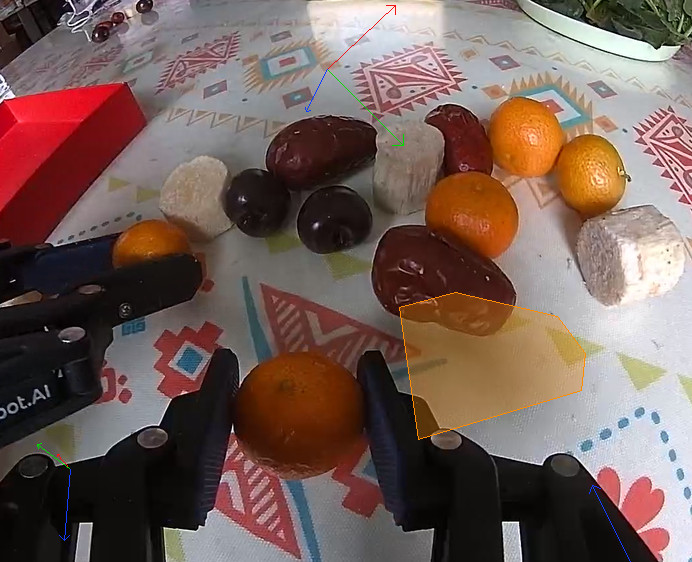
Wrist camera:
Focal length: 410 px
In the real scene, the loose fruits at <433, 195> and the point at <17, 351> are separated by 13.9 cm, point to point.
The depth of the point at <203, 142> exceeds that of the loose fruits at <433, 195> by 7.9 cm.
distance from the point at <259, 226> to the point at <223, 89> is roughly 15.7 cm
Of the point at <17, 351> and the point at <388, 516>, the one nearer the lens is the point at <17, 351>.
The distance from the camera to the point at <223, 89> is 25.7 cm.
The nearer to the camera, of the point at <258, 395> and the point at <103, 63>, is the point at <258, 395>.
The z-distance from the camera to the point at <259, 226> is 16.2 cm.
